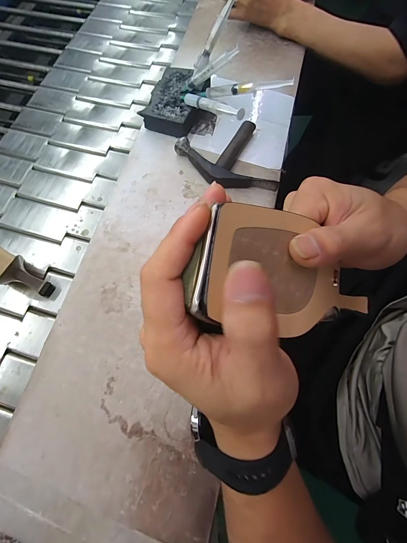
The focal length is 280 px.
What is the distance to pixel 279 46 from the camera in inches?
21.26

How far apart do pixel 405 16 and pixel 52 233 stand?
70.2 cm

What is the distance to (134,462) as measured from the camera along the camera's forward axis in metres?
0.326

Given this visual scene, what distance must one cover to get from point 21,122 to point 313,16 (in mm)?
612

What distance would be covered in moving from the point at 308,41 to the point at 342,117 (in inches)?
8.39

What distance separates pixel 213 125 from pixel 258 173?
12.4 cm

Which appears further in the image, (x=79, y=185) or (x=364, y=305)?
(x=79, y=185)

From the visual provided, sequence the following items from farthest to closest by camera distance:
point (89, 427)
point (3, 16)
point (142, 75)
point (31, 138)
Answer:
point (3, 16), point (142, 75), point (31, 138), point (89, 427)

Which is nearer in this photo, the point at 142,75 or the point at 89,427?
the point at 89,427

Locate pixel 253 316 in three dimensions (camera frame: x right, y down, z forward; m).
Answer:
(0.021, 0.018, 0.124)

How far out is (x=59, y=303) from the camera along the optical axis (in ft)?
1.434

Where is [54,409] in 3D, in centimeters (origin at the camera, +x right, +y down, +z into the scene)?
(-17.3, 15.7, 34.1)

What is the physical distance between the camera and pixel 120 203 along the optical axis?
1.390 ft

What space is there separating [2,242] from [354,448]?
0.612 m

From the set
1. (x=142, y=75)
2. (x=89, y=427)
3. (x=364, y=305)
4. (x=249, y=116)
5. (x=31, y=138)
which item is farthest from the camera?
(x=142, y=75)

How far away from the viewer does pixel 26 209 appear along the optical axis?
48.5cm

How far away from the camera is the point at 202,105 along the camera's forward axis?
411 millimetres

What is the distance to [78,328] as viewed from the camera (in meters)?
0.368

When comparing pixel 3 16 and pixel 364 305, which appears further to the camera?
pixel 3 16

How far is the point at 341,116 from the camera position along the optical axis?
0.668m

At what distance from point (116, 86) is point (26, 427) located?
0.639 m

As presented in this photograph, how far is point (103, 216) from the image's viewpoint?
0.420 metres

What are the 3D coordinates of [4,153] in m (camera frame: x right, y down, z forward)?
(-0.391, -0.235, 0.526)
